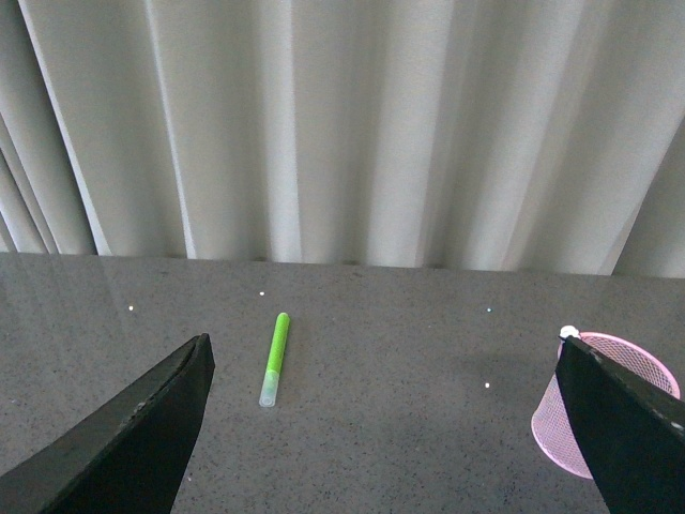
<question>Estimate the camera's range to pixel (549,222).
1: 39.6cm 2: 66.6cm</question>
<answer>2</answer>
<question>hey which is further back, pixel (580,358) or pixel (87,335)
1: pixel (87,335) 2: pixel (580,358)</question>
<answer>1</answer>
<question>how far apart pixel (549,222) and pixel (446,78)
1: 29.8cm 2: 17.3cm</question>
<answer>1</answer>
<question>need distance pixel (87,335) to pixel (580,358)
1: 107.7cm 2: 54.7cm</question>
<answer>2</answer>
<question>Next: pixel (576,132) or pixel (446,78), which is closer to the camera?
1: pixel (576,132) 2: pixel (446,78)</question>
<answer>2</answer>
